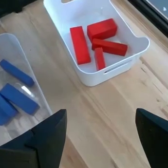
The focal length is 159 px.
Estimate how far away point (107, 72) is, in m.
0.290
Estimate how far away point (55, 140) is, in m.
0.081
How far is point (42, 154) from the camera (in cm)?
6.5
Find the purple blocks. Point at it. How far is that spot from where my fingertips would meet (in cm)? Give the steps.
Where the fingertips would meet: at (103, 115), depth ≈ 10.9 cm
Purple blocks: at (7, 97), depth ≈ 30.0 cm
Ahead = object depth - fingertip depth = 30.0 - 10.9 = 19.1 cm
Right of the fingertips ≈ -16.5 cm
Down from the fingertips ≈ -0.1 cm
Distance = √(ahead² + right² + down²) = √(19.1² + (-16.5)² + (-0.1)²) = 25.2 cm
